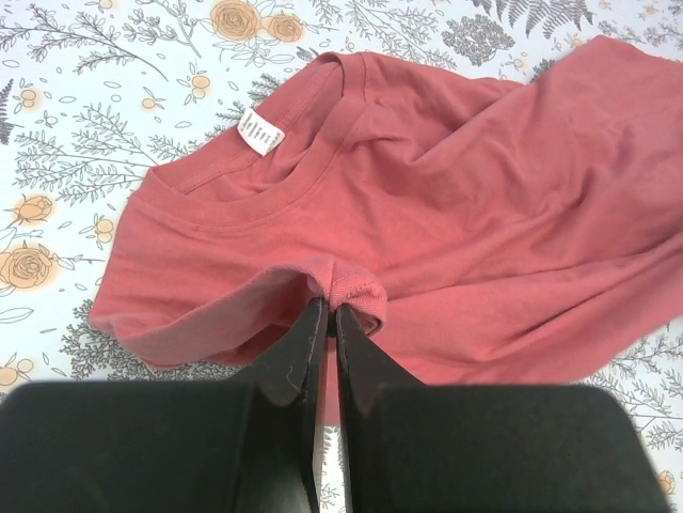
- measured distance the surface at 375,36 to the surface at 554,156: 18 centimetres
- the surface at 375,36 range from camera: 36 centimetres
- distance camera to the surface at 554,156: 34 centimetres
